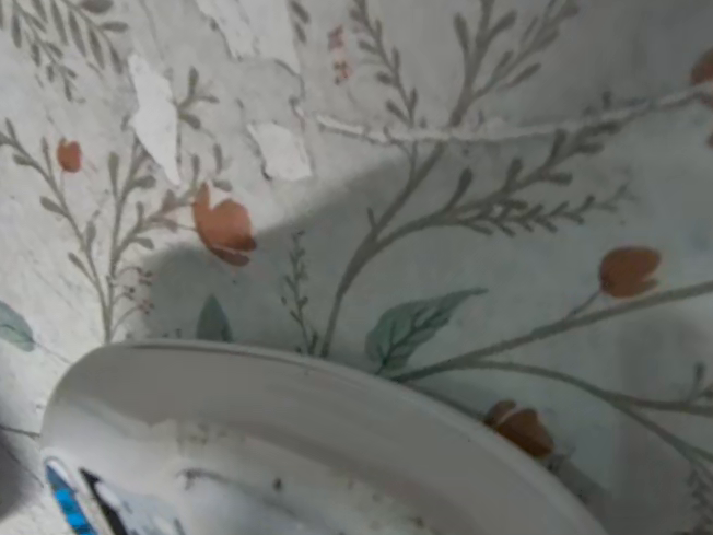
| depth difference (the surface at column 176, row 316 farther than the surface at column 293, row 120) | 3cm. |
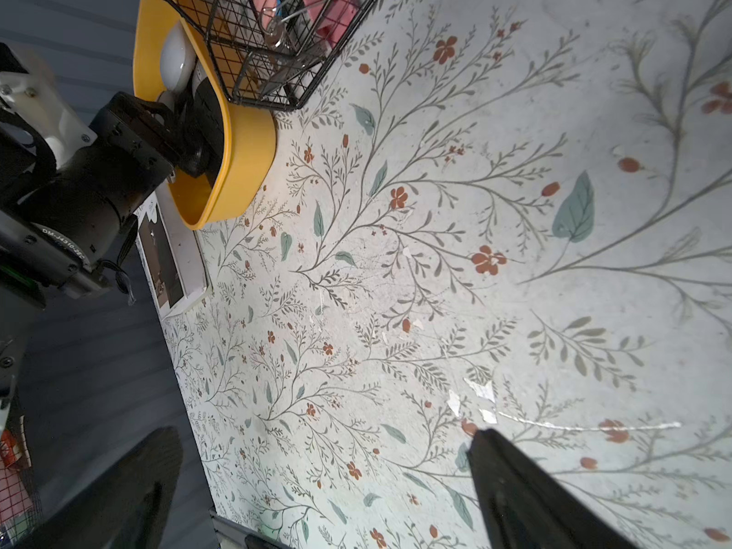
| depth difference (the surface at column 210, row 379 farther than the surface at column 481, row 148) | 35cm. |
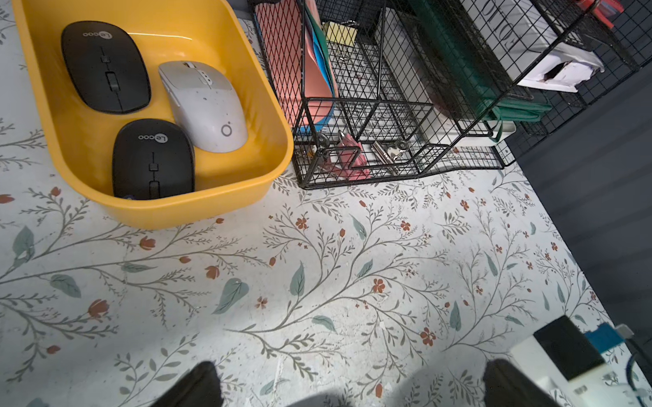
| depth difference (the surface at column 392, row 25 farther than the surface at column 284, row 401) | 26cm. |
